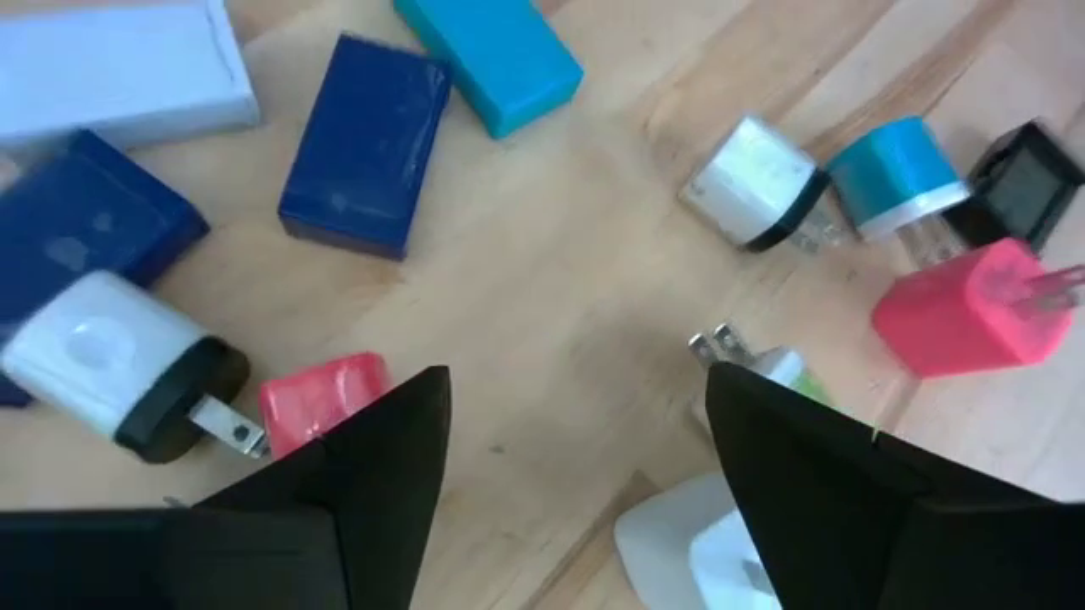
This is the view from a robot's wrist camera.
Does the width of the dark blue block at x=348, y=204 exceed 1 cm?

Yep.

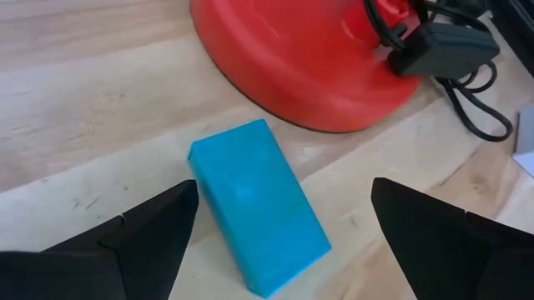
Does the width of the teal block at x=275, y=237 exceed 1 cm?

Yep.

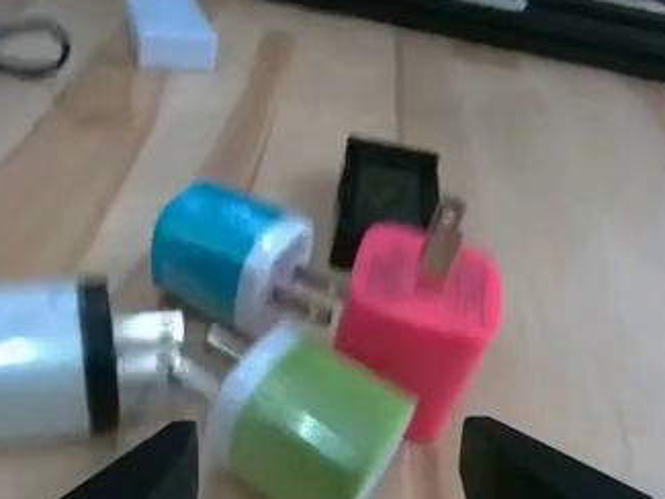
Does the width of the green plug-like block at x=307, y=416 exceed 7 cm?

Nope.

